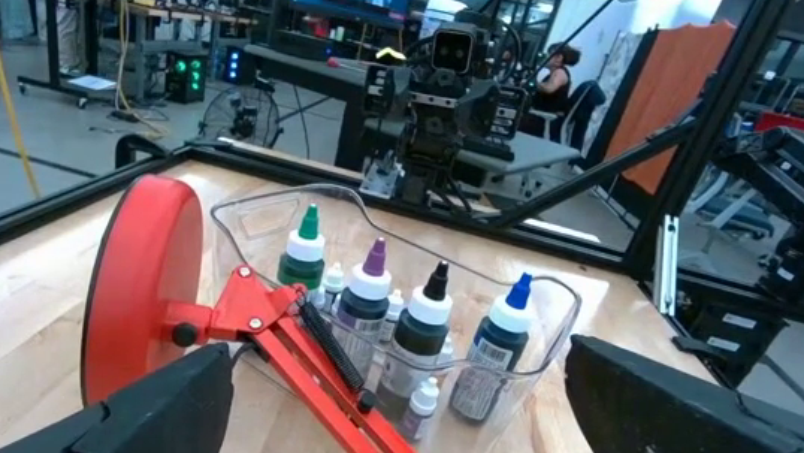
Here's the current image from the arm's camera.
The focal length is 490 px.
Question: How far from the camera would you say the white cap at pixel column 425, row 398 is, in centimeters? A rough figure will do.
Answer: approx. 33 cm

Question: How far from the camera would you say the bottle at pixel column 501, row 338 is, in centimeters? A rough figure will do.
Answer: approx. 33 cm

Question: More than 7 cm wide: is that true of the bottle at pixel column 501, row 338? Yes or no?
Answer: no

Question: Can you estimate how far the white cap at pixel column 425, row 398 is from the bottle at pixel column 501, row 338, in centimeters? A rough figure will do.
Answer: approx. 7 cm

